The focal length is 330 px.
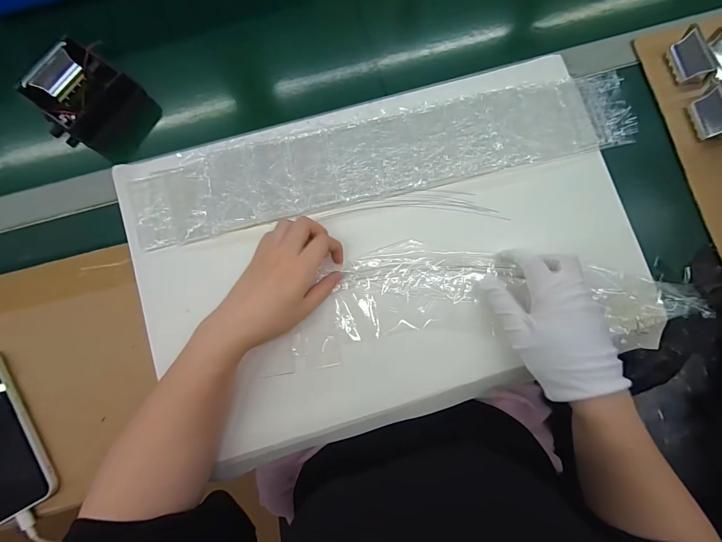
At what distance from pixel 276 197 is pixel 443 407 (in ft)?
0.96

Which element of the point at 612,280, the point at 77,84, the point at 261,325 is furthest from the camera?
the point at 77,84

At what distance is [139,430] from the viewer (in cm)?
29.5

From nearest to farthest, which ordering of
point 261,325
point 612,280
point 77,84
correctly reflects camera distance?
point 261,325
point 612,280
point 77,84

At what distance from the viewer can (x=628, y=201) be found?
1.255 feet

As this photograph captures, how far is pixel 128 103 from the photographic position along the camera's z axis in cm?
38.8

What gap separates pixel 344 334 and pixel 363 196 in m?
0.15

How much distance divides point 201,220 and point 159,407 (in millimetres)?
190

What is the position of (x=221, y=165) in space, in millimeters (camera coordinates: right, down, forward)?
(-154, -117, 365)

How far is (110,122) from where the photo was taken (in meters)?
0.38

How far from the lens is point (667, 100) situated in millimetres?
403

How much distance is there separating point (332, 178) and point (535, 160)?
23.2 cm

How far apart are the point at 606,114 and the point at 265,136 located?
15.79 inches

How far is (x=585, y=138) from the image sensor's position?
0.39 metres

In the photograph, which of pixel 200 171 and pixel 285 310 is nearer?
pixel 285 310

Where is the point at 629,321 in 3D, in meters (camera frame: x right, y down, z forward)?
(0.285, 0.053, 0.352)

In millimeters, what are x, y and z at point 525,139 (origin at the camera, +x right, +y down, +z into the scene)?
(190, -151, 380)

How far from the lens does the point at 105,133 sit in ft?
1.25

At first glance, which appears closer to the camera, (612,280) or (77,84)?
(612,280)

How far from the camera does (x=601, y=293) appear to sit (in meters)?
0.36

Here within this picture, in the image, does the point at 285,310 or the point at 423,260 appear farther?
the point at 423,260

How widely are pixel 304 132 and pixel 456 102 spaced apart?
0.18m

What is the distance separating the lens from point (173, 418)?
11.68 inches
